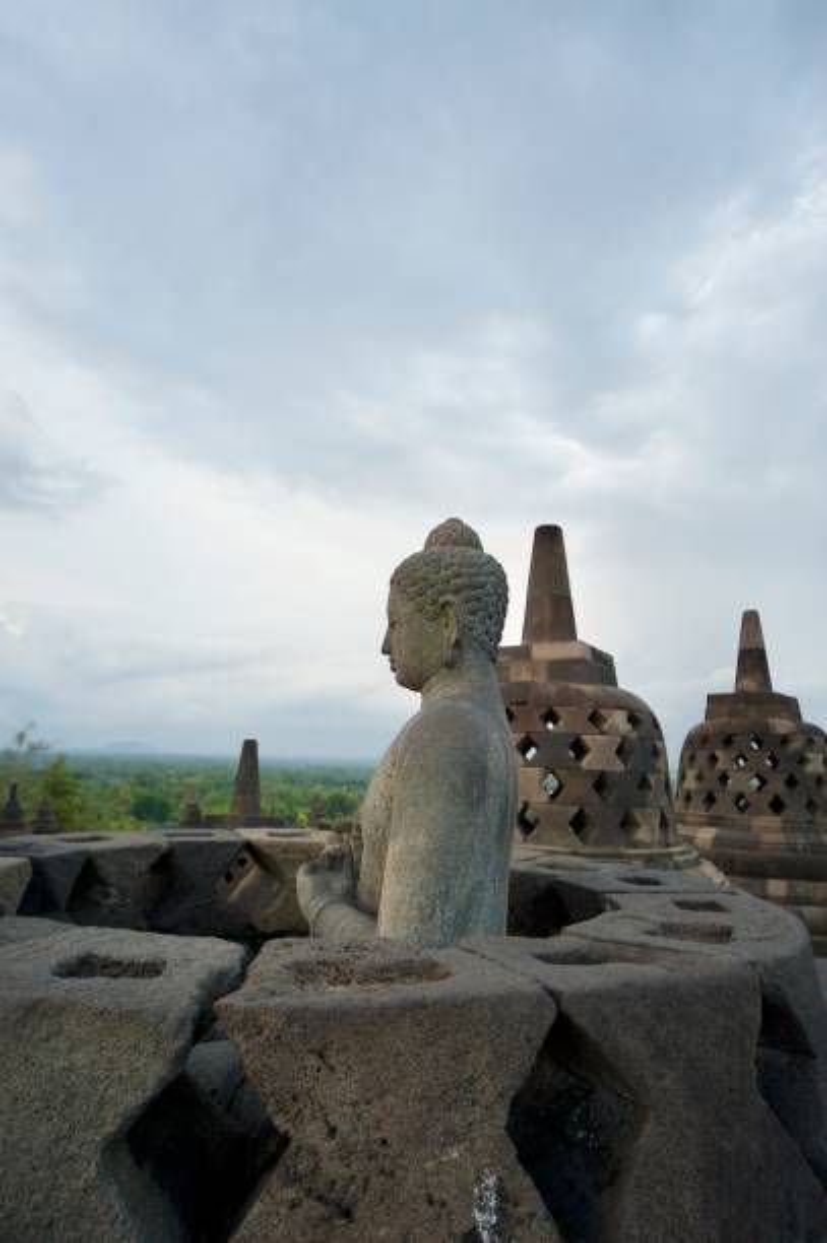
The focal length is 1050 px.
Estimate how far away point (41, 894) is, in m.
2.934
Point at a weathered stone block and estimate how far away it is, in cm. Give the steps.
Location: (389, 1091)
Endpoints: (295, 941), (474, 1237)
Size in pixels = √((474 − 295)² + (1237 − 941)²) = 346 px
Actual size ≈ 50.0 cm
Distance = focal length × actual size / size in pixels = 1050 × 50.0 / 346 = 151.7 cm
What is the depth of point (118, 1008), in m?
1.586
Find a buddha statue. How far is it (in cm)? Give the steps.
Location: (431, 766)
Endpoints: (407, 937), (468, 527)
Size in pixels = √((468 − 407)² + (937 − 527)²) = 415 px
Actual size ≈ 88.2 cm
Distance = focal length × actual size / size in pixels = 1050 × 88.2 / 415 = 223.2 cm
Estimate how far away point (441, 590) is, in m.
2.506
